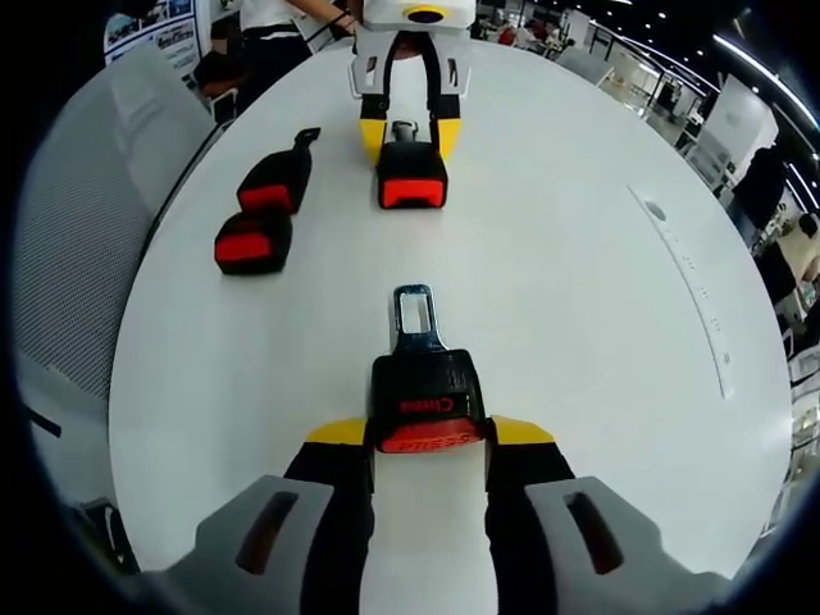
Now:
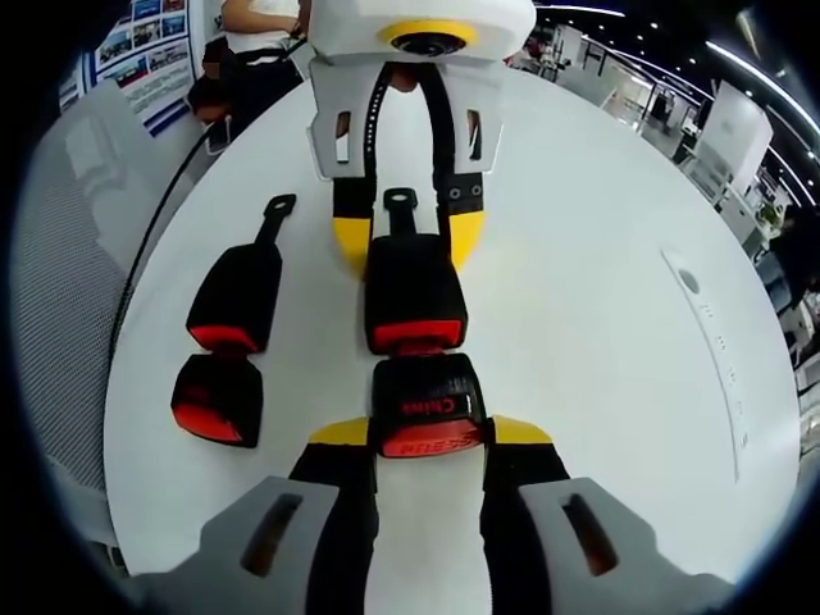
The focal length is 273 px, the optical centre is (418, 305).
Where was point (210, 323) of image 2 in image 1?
[258, 187]
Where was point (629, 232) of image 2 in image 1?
[598, 165]
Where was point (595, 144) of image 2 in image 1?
[578, 106]
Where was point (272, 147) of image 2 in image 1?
[293, 102]
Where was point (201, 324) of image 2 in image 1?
[250, 189]
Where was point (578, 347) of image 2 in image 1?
[540, 222]
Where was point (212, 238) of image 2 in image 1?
[248, 160]
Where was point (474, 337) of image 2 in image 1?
[454, 204]
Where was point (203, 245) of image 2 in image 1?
[240, 165]
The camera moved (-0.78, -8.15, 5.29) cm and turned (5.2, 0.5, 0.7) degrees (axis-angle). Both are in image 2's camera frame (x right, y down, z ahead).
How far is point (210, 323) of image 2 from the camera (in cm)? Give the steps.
Match in image 1: (258, 187)
Lens distortion: too large to triangulate
Estimated depth ~ 11.7 cm
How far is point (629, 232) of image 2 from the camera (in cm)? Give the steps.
Match in image 1: (598, 165)
Lens distortion: too large to triangulate
Estimated depth ~ 23.6 cm
